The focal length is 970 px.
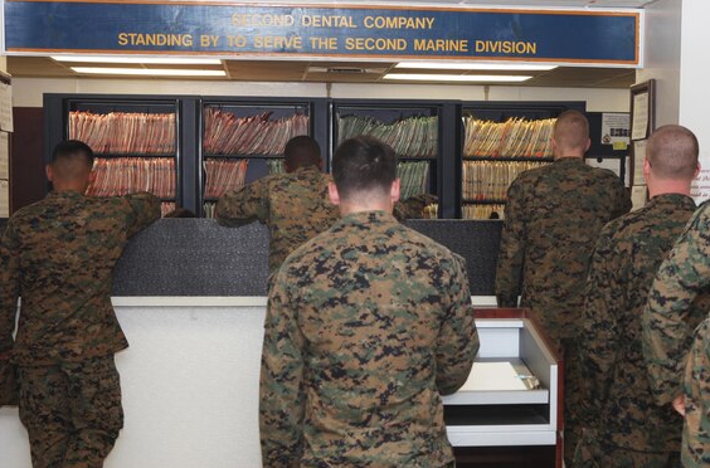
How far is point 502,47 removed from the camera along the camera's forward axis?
5.10 metres

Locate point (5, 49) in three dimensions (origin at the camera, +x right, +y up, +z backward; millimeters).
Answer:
(-1742, 920, -4925)

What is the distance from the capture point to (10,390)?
4.12 meters

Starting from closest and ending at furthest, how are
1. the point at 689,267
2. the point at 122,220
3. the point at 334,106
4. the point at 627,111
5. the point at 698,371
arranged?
the point at 698,371
the point at 689,267
the point at 122,220
the point at 334,106
the point at 627,111

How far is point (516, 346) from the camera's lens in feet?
11.6

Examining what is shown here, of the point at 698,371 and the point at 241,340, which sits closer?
the point at 698,371

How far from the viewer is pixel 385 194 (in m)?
2.39

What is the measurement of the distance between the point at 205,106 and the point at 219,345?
2.77 m

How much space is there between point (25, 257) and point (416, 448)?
223cm

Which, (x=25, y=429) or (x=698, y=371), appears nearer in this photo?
(x=698, y=371)

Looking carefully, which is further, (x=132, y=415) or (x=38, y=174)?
(x=38, y=174)

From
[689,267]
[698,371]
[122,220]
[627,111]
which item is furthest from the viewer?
[627,111]

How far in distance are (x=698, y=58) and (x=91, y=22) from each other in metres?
3.05

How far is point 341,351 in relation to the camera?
226cm

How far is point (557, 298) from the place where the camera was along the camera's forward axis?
4274 millimetres

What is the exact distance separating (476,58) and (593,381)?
2.39 m

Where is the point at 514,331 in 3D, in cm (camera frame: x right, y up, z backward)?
(58, -36, -353)

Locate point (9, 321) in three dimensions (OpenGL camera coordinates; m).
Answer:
(-1.41, -0.36, -4.01)

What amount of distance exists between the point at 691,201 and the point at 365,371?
135 cm

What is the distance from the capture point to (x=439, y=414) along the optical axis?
7.76 ft

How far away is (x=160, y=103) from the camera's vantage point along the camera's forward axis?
668 cm

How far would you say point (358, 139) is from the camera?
240 centimetres

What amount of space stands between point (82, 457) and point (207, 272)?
960 mm
